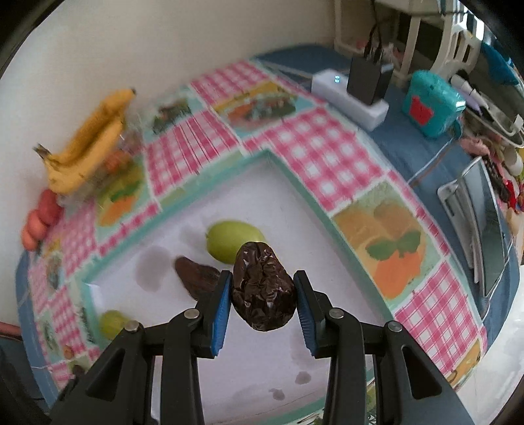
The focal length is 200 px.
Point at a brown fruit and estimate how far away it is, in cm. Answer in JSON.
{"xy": [196, 276], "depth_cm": 16.0}
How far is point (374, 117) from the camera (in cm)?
20.0
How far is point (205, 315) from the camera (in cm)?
7.6
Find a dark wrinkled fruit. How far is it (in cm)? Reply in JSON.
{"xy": [263, 287], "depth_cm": 9.9}
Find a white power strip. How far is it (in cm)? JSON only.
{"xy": [350, 98], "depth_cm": 20.8}
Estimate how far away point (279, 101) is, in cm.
24.9
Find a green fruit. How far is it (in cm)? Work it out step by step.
Location: (234, 240)
Endpoints: (209, 253), (251, 224)
Size in pixels = √((251 − 209)² + (253 − 224)²) = 51 px
Physical size ≈ 4.4 cm
Depth = focal length × physical size ÷ size in pixels = 200 × 4.4 ÷ 51 = 17.3 cm
